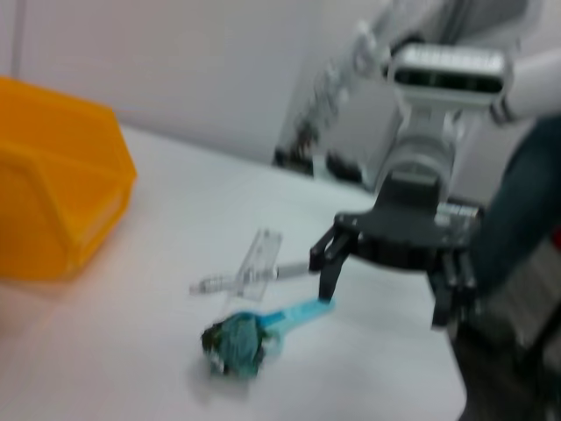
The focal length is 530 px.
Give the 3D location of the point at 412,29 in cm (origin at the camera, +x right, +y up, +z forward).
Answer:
(45.5, 60.8, 178.1)

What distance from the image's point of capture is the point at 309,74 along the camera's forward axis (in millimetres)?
2431

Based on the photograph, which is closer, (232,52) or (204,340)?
(204,340)

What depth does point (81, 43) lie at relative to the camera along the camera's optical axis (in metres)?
0.759

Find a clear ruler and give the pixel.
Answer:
(260, 264)

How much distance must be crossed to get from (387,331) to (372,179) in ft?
5.820

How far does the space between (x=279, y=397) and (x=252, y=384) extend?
2.2 centimetres

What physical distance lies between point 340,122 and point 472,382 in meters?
1.286

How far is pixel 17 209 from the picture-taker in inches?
15.51

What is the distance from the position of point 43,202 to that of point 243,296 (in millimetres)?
191

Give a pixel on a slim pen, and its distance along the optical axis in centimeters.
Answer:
(219,282), 49.1 centimeters

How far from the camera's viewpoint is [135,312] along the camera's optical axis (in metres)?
0.436

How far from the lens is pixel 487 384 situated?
59.54 inches

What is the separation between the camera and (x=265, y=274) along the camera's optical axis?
0.519 meters

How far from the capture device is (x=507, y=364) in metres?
1.619

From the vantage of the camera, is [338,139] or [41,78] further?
[338,139]

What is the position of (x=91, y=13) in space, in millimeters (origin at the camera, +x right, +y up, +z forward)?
(-252, 275, 743)

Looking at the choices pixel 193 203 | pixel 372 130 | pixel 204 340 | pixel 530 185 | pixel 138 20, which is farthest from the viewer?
pixel 372 130

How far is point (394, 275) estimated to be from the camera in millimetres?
599
